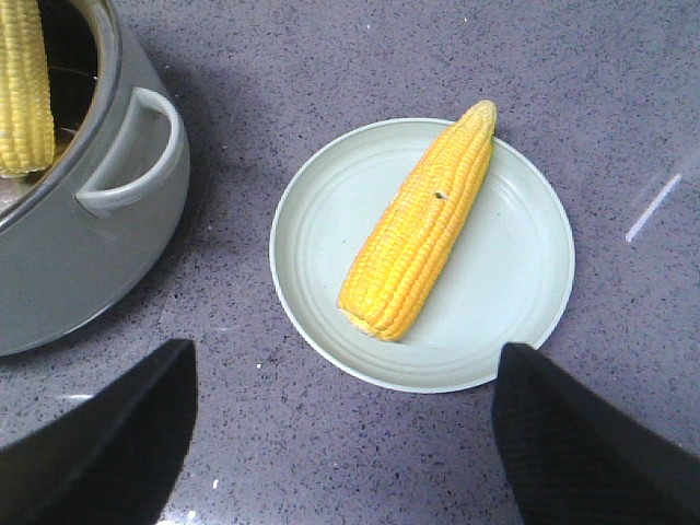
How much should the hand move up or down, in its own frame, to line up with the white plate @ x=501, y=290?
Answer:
3.3 inches down
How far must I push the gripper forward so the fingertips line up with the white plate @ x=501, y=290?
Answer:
8.7 inches
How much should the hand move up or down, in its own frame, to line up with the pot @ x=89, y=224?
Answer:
0.8 inches down
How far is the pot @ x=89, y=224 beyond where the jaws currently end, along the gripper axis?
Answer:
6.7 inches
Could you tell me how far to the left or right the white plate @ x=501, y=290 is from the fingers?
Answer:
4.0 inches to the right
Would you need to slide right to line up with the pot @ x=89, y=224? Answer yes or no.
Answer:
no
